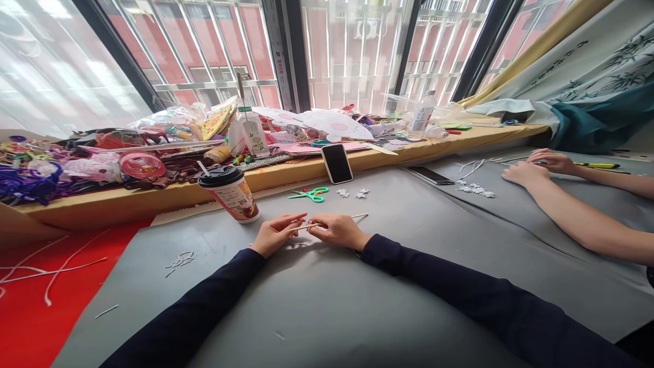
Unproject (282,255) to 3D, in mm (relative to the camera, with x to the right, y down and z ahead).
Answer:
(-88, 187, 319)

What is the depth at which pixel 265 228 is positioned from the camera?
303mm

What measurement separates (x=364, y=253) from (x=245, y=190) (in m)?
0.293

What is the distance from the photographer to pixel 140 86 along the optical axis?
70.5 cm

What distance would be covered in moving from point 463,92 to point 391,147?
128.0 centimetres

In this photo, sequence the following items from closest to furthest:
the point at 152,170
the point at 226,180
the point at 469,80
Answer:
the point at 226,180 → the point at 152,170 → the point at 469,80

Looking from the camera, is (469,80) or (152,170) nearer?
(152,170)

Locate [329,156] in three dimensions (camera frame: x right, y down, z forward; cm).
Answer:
(0.8, -11.4, 55.8)

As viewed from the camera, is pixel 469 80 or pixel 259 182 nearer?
pixel 259 182

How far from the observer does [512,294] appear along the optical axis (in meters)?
0.215

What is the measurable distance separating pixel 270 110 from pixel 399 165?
654mm

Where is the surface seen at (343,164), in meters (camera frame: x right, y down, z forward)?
(0.053, -0.083, 0.576)

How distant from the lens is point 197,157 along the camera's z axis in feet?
1.994

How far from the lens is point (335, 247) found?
1.087ft

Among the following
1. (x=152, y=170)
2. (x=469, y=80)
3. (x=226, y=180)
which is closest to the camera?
(x=226, y=180)

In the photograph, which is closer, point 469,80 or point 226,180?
point 226,180

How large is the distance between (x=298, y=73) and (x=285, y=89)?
0.116 meters

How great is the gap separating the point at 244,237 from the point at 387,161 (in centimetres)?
56.7

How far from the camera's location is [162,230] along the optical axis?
1.369 feet

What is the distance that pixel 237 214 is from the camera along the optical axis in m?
0.388

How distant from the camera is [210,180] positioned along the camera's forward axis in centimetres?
32.6

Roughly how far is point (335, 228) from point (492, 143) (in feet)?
3.311

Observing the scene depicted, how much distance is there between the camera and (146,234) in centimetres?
39.9
